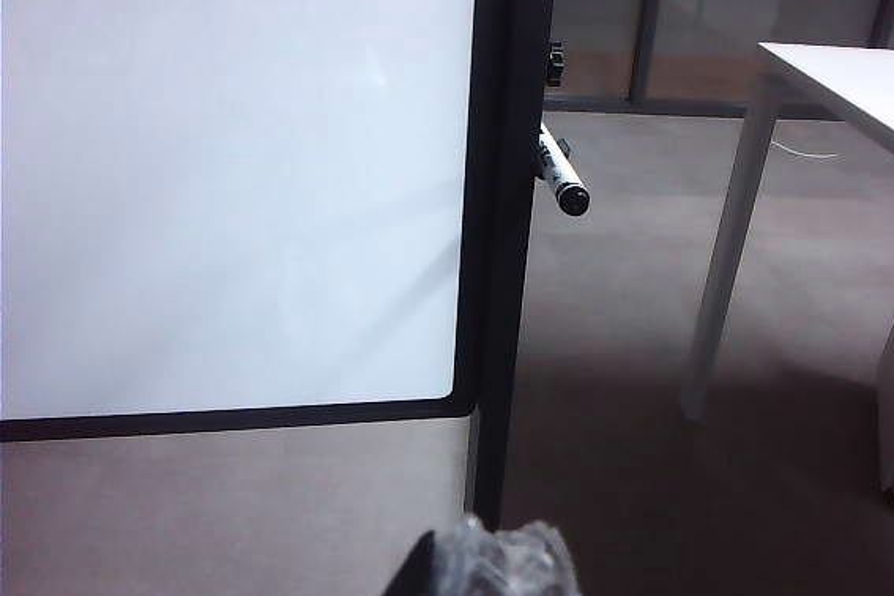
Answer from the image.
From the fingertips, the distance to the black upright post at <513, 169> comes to 30.0 cm.
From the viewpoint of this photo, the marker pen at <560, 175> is 35.2 cm away.
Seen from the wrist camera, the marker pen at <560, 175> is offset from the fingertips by 2.7 cm to the right.
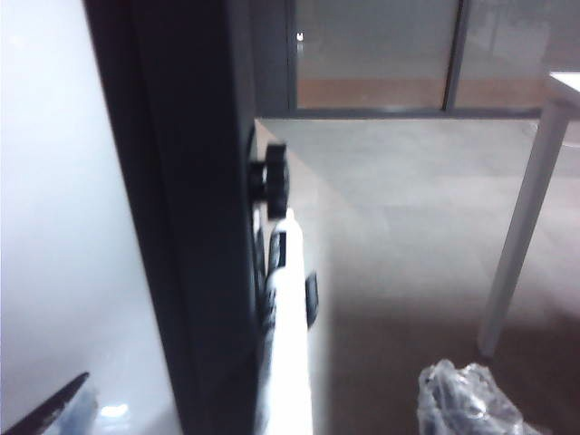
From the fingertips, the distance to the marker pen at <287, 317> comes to 3.8 cm.
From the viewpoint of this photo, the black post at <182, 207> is 10.8 cm away.
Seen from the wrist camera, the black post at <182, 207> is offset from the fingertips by 2.1 cm to the left.
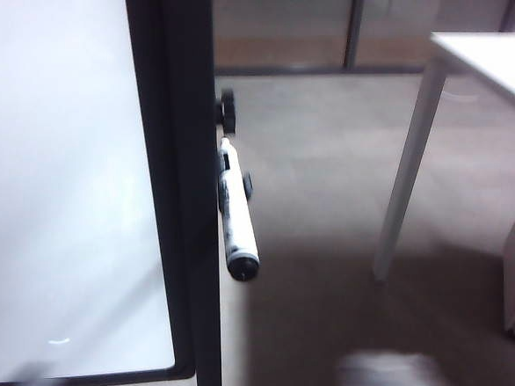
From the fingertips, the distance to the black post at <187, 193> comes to 12.8 cm.
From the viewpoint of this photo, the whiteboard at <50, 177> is 22.8 cm away.
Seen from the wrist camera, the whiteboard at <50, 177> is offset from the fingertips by 10.1 cm to the left.
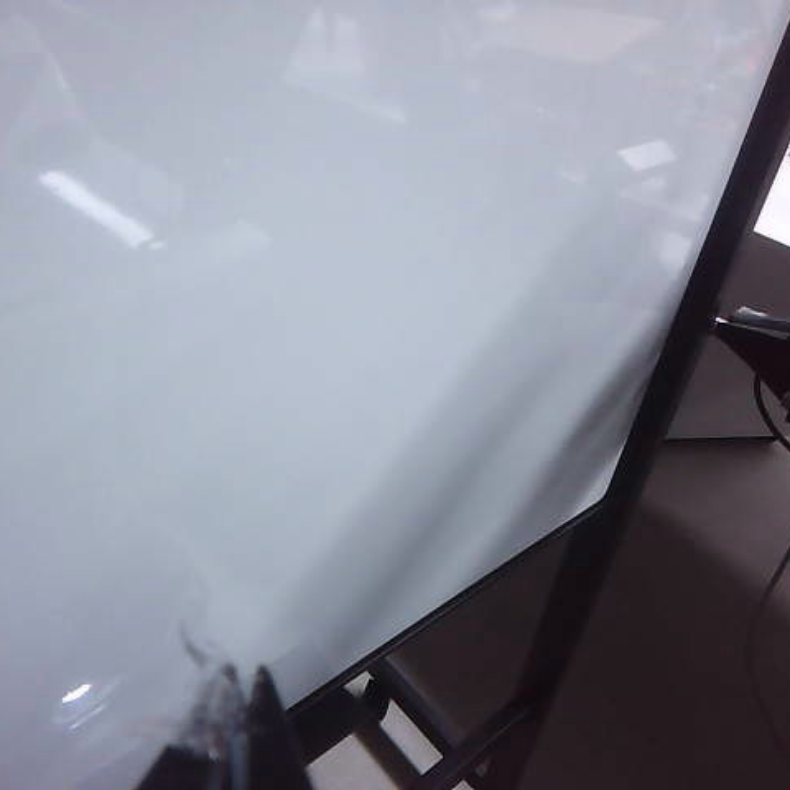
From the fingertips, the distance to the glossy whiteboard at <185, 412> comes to 23.7 cm.
